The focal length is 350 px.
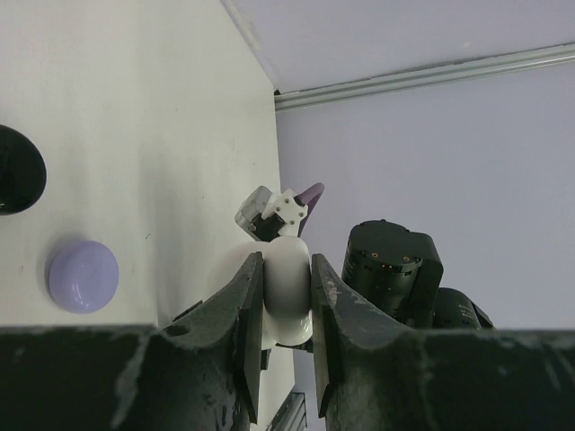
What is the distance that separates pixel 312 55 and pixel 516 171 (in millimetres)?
511

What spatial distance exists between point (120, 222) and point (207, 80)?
0.915 feet

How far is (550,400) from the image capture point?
0.030 meters

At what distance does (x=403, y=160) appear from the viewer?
824mm

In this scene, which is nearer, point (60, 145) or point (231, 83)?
point (60, 145)

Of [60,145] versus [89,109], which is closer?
[60,145]

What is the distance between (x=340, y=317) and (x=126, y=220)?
26.5cm

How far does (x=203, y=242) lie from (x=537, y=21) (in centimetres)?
75.9

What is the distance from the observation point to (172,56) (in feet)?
1.311

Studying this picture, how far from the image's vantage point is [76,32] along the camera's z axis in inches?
10.33

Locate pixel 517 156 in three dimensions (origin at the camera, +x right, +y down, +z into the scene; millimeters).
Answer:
(495, -128, 763)

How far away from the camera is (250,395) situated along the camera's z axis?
0.102 metres

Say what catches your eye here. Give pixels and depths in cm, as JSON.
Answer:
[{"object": "black disc", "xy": [13, 180], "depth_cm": 18.7}, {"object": "white rounded charging case", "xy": [287, 286], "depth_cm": 13.8}]

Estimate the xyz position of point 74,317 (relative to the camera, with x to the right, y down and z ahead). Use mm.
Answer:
(-149, 70, 236)

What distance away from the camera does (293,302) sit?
0.138 meters

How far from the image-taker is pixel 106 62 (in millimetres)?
291

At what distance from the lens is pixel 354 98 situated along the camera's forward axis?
87.2 centimetres

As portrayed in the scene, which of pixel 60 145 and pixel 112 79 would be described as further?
pixel 112 79
